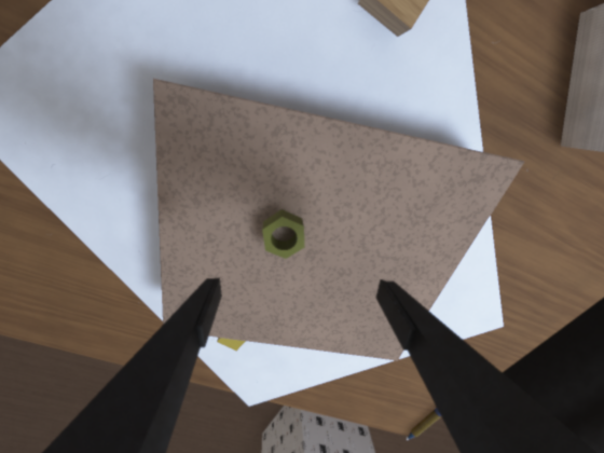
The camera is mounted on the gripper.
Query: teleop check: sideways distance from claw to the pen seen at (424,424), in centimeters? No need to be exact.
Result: Right by 20 centimeters.
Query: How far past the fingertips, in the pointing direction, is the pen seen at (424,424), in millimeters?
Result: 118 millimeters.
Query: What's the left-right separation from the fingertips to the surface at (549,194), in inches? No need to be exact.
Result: Right by 9 inches.
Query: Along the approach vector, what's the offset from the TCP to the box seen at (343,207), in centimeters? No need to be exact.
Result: 6 centimeters.
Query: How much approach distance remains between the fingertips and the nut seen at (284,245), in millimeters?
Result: 56 millimeters.
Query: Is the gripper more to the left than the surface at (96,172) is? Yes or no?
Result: No.
